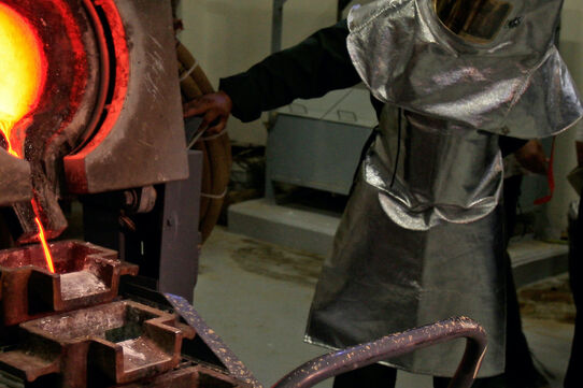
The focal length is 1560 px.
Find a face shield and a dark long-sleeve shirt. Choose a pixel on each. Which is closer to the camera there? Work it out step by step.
Face shield: at (468, 5), depth ≈ 382.5 cm
Dark long-sleeve shirt: at (303, 78), depth ≈ 424.7 cm
Comparison: 382.5 < 424.7
Closer to the camera: face shield
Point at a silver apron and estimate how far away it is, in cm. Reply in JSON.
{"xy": [418, 242], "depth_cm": 411.0}
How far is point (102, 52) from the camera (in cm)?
314.5
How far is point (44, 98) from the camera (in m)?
3.17
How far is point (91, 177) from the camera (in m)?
3.04
